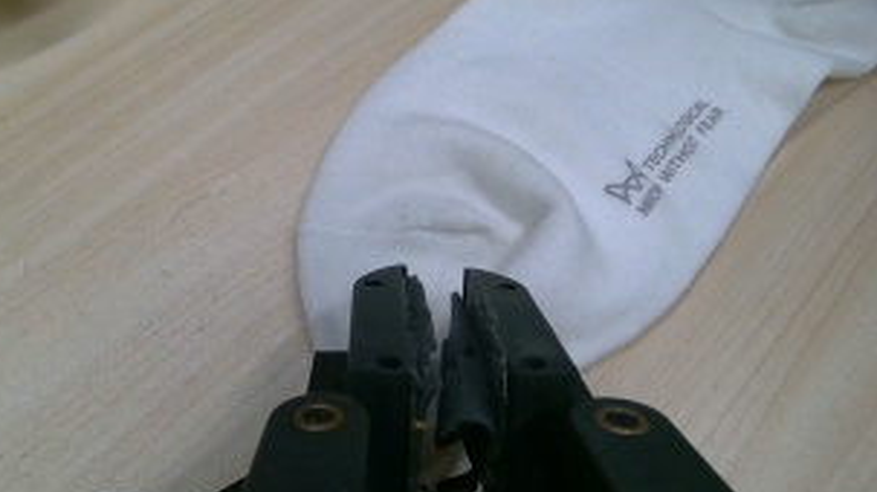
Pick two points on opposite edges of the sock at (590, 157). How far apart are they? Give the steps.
Physical size ≈ 8.1 cm
Opposite edges: (439, 30), (707, 256)
Size in the image = sqrt((707 - 439)^2 + (256 - 30)^2) = 351 px
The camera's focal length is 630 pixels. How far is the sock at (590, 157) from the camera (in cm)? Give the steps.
Depth = focal length * physical size / size in the image = 630 * 8.1 / 351 = 14.5 cm
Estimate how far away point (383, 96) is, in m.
0.14
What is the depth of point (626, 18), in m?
0.16
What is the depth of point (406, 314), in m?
0.09
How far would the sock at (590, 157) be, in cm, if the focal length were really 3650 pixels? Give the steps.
Depth = focal length * physical size / size in the image = 3650 * 8.1 / 351 = 84.2 cm
